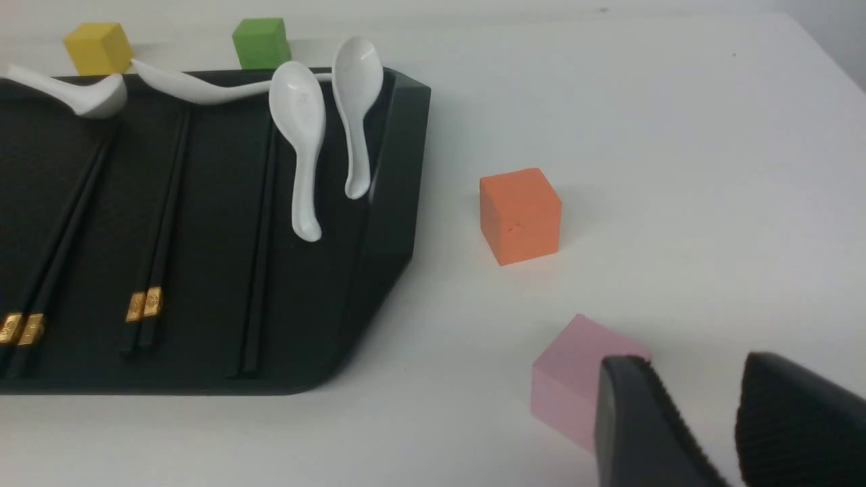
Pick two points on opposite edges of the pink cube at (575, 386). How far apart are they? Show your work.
Physical size ≈ 4.8 cm
Endpoints: (550, 426), (612, 330)
Size in pixels = sqrt((612 - 550)^2 + (426 - 330)^2) = 114 px
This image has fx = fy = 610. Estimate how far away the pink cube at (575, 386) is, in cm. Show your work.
Depth = focal length * physical size / size in pixels = 610 * 4.8 / 114 = 25.7 cm
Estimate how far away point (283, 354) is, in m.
0.29
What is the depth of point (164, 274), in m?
0.33
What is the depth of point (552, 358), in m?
0.25
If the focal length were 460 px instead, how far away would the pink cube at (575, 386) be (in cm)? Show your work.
Depth = focal length * physical size / size in pixels = 460 * 4.8 / 114 = 19.4 cm
